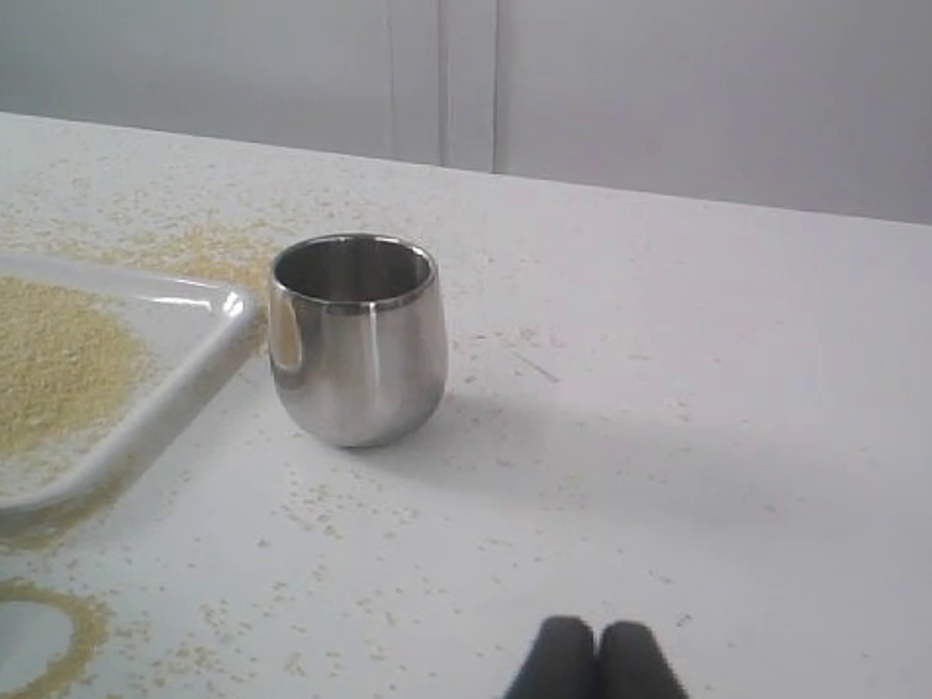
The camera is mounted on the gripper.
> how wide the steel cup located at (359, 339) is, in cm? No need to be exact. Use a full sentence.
The span of the steel cup located at (359, 339) from edge to edge is 7 centimeters.
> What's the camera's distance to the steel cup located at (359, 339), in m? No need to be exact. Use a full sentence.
Looking through the camera, the steel cup located at (359, 339) is about 0.39 meters away.
